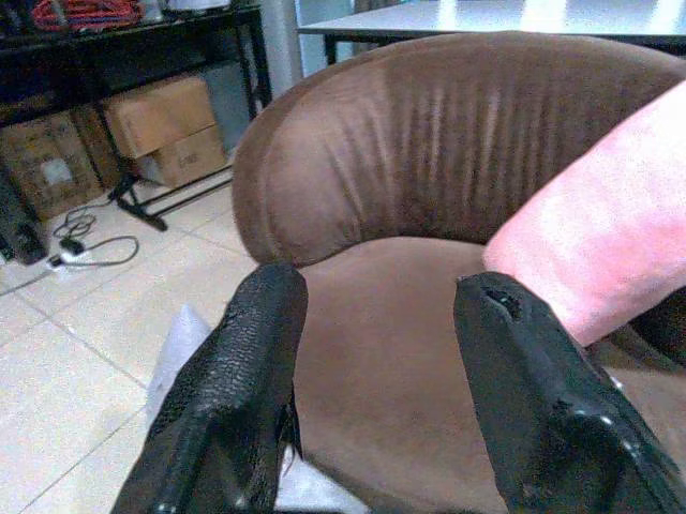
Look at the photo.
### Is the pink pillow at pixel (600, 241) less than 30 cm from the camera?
No.

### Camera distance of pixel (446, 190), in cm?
86 cm.

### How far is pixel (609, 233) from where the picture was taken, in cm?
53 cm.

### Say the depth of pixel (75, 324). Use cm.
132 cm.

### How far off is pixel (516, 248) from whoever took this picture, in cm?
65 cm.

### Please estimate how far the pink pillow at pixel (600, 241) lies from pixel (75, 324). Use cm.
140 cm.

